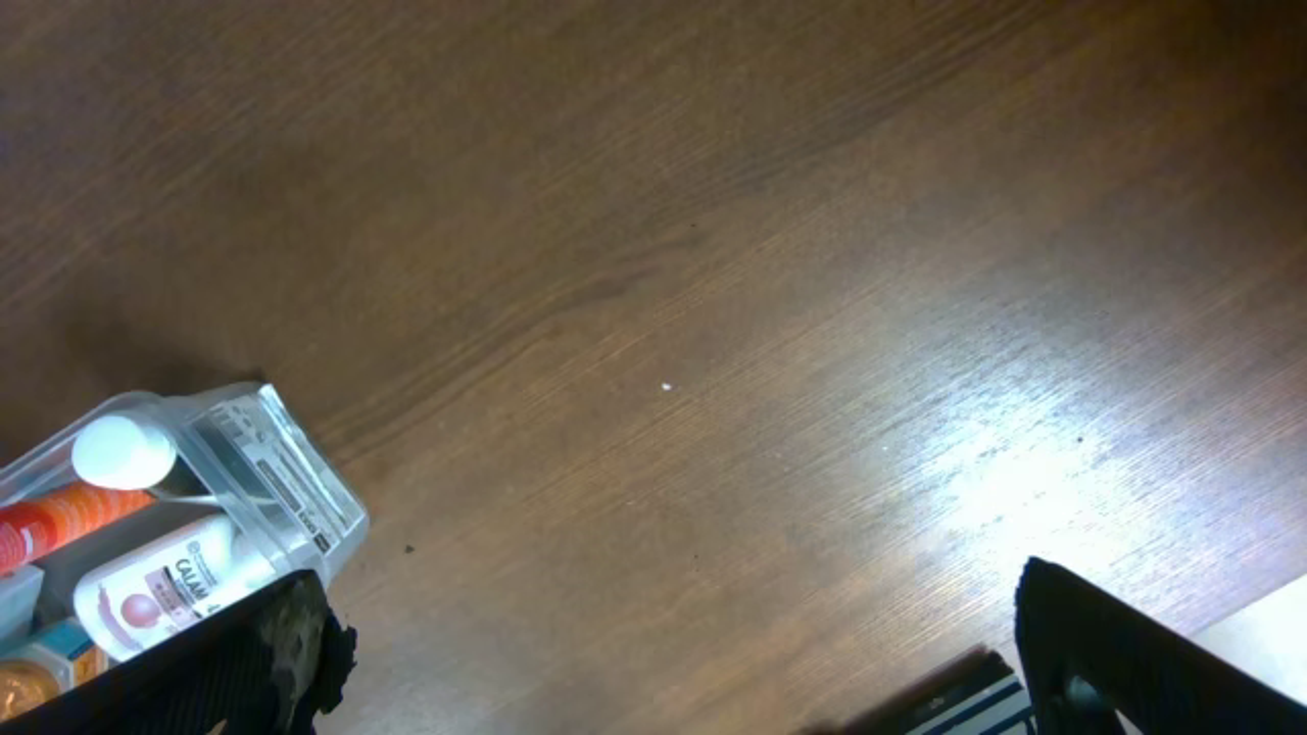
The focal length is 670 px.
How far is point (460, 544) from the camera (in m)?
0.397
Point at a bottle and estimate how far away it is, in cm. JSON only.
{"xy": [47, 521], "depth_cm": 30.4}
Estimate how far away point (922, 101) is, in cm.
35.5
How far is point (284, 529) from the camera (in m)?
0.308
